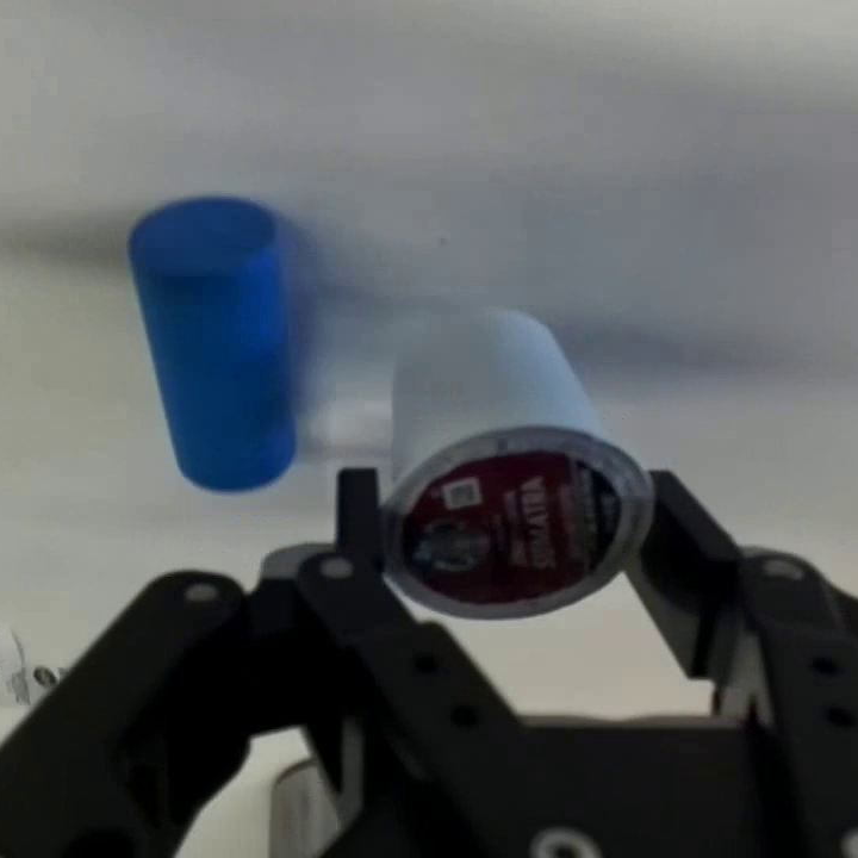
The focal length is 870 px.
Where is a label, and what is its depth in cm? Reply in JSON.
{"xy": [508, 526], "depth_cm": 15.4}
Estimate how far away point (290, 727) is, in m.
0.12
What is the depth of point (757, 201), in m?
0.19
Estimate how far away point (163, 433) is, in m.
0.24
